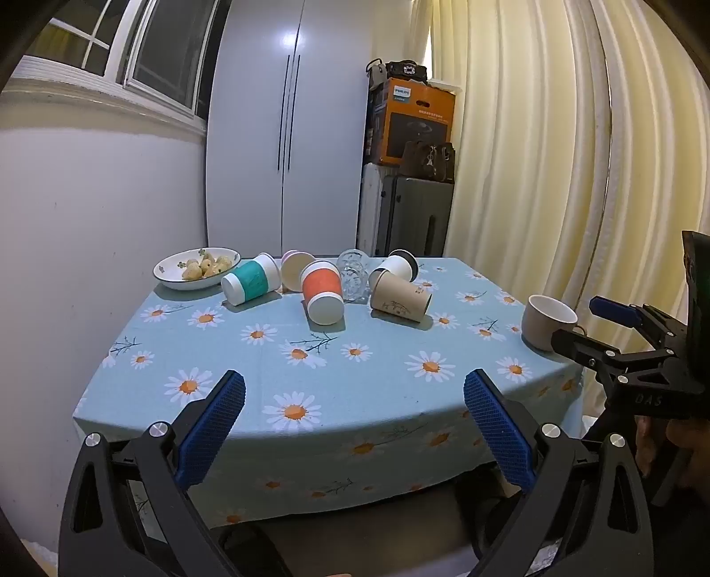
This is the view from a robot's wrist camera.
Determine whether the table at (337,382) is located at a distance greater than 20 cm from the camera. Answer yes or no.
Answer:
yes
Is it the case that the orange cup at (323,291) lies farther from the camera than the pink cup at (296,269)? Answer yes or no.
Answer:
no
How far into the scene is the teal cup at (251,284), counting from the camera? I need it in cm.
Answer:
It's about 43.5 cm away.
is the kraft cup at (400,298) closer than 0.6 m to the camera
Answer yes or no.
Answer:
yes
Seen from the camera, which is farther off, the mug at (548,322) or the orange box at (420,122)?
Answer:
It's the orange box.
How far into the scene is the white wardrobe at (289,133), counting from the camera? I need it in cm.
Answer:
142.8 cm, roughly.
